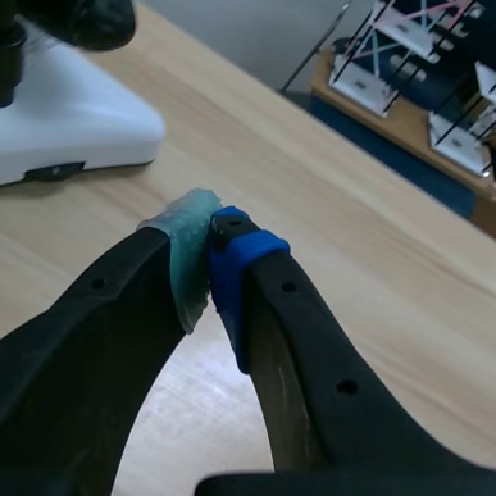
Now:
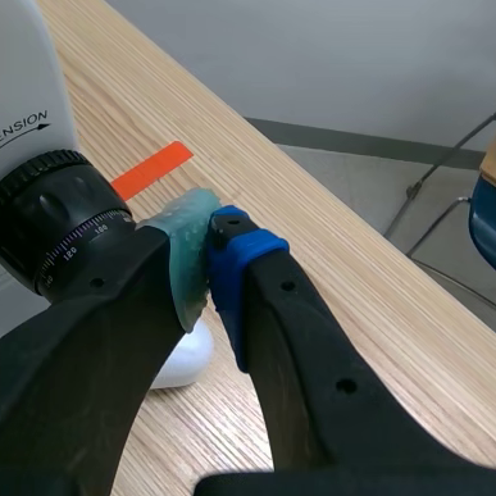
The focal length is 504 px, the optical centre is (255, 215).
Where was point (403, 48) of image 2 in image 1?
out of view
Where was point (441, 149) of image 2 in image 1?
hidden
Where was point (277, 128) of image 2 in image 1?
hidden
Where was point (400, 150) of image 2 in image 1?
hidden
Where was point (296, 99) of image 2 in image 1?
hidden
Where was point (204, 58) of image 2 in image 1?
hidden
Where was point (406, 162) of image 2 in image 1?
hidden
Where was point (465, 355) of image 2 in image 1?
[330, 153]
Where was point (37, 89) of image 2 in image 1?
out of view
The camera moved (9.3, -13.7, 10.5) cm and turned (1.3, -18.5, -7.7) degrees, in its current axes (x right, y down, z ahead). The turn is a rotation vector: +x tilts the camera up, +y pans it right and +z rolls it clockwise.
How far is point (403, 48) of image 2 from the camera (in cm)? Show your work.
Same point in image 1: out of view, so can't triangulate
Depth by eye ~ 117.3 cm
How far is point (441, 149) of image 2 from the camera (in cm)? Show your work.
Same point in image 1: hidden, so can't triangulate
Depth by eye ~ 149.9 cm
